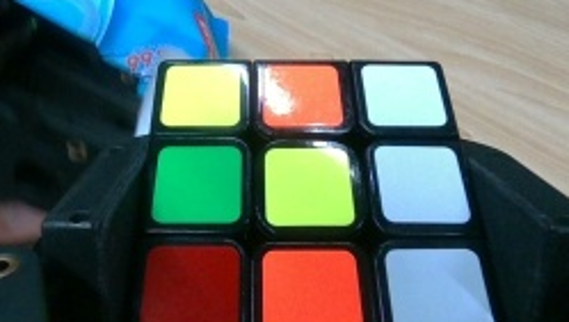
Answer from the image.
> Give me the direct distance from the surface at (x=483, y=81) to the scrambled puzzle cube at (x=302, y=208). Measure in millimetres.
approx 264 mm
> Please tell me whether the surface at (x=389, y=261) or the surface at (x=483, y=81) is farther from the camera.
The surface at (x=483, y=81), it's more distant.
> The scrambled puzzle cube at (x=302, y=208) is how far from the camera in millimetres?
I'd estimate 79 mm.
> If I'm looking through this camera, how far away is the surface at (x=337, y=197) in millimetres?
Maybe 80 mm.
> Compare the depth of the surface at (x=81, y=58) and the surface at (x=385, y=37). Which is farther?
The surface at (x=385, y=37) is more distant.
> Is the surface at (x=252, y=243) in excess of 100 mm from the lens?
Nope
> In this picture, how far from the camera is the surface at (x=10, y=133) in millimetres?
It's roughly 116 mm from the lens.
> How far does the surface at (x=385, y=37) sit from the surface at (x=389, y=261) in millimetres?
I'd say 288 mm.
